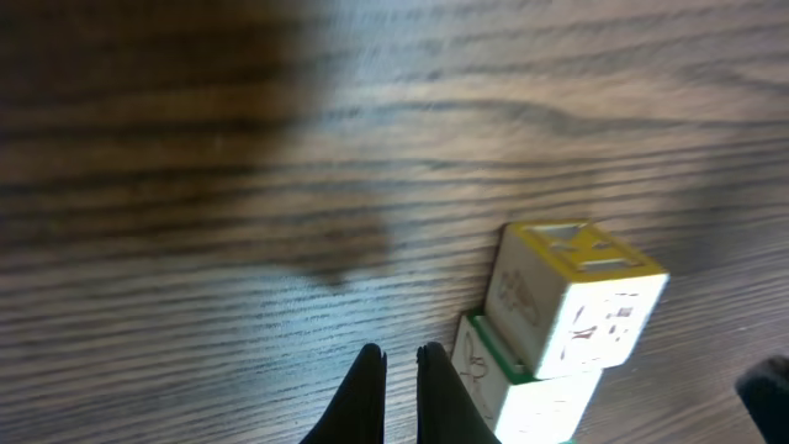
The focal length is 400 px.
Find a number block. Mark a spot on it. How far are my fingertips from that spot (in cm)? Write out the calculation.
Where the fingertips would meet: pixel (391, 365), depth ≈ 9.5 cm
Number block: pixel (576, 285), depth ≈ 9.0 cm
Forward = object depth − fingertip depth = 9.0 − 9.5 = -0.5 cm
Right of the fingertips ≈ 4.2 cm
Down from the fingertips ≈ -2.0 cm
Distance = √(forward² + right² + down²) = √((-0.5)² + 4.2² + (-2.0)²) = 4.7 cm
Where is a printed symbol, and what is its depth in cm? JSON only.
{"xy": [475, 371], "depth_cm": 11.8}
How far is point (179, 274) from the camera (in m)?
0.09
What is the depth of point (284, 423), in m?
0.12
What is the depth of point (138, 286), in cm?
9.0
